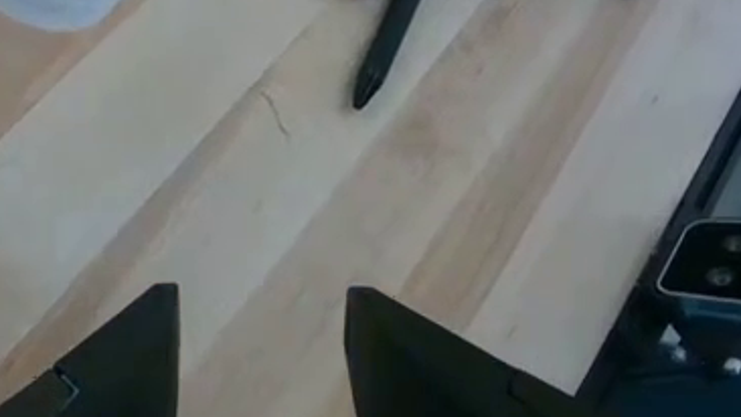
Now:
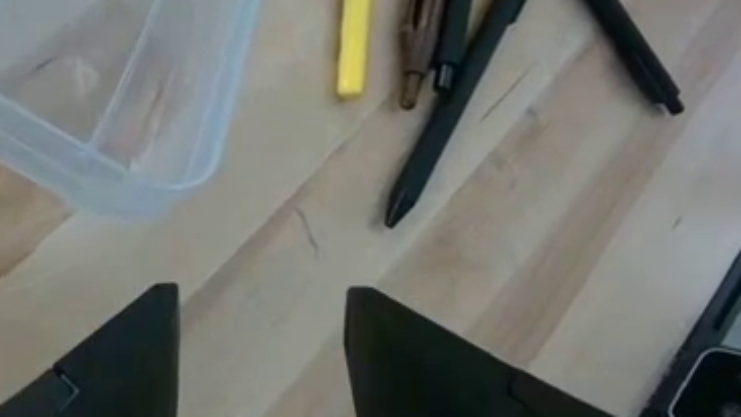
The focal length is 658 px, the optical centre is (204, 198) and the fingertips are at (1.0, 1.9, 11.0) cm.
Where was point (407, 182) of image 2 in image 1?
[373, 64]
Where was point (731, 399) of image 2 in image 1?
[718, 265]
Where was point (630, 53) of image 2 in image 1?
out of view
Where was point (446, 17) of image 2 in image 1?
out of view
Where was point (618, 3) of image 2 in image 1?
out of view
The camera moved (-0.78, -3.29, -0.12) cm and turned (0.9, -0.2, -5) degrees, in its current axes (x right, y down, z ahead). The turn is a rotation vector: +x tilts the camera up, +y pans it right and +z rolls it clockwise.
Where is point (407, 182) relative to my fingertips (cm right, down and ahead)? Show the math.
Same point in image 1: (373, 64)
Lens distortion: small
With the camera's turn undone = (373, 64) rotated by (-0.9, 0.2, 5) degrees = (386, 90)
Shift in y = 90 − 182 = -92 px
Pixels from centre = 90 − 198 = -108 px
Depth = (focal length × move down − pixels from centre × move ahead) ÷ shift = (658 × (-3.29) − (-108) × (-0.12)) ÷ (-92) = (-2164.82 − 12.96) ÷ (-92) = -2177.78 ÷ (-92) = 23.7 cm
Right of the camera = (x − centre x) × depth ÷ focal length = (407 − 204) × 23.7 ÷ 658 = 7.3 cm
Down from the camera = (y − centre y) × depth ÷ focal length = (182 − 198) × 23.7 ÷ 658 = -0.6 cm
Offset = (right, down, depth) − fingertips = (7.3, -0.6, 23.7) − (1.0, 1.9, 11.0) = (6.3, -2.5, 12.7) cm
Between the fingers? no
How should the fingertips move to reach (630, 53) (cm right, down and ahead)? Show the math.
Same point in image 1: out of view, so can't triangulate
Depth ≈ 28.7 cm
Right of the camera ≈ 18.8 cm
Down from the camera ≈ -6.4 cm
Offset = (right, down, depth) − fingertips = (18.8, -6.4, 28.7) − (1.0, 1.9, 11.0) = (17.8, -8.3, 17.7) cm
Between the fingers? no
